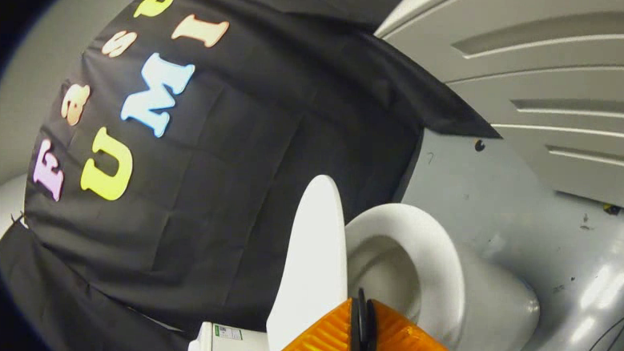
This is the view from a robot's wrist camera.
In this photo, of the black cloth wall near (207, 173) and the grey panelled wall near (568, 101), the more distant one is the black cloth wall.
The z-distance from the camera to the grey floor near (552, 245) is 41.0 centimeters.
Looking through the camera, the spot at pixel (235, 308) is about 100.8 centimeters away.
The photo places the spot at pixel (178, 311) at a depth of 93.4 centimeters.
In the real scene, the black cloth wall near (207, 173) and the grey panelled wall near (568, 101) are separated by 111.4 centimeters, point to point.
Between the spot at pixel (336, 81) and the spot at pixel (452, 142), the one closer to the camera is the spot at pixel (452, 142).
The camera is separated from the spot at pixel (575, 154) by 25.1 centimeters.
